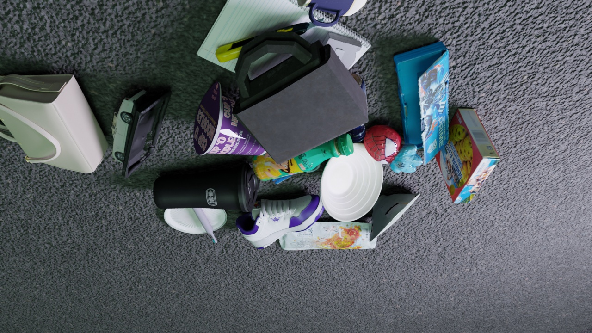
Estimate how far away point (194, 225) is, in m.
1.07
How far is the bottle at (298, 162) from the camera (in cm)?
87.5
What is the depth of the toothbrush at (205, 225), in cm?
107.9
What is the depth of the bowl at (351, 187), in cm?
94.7
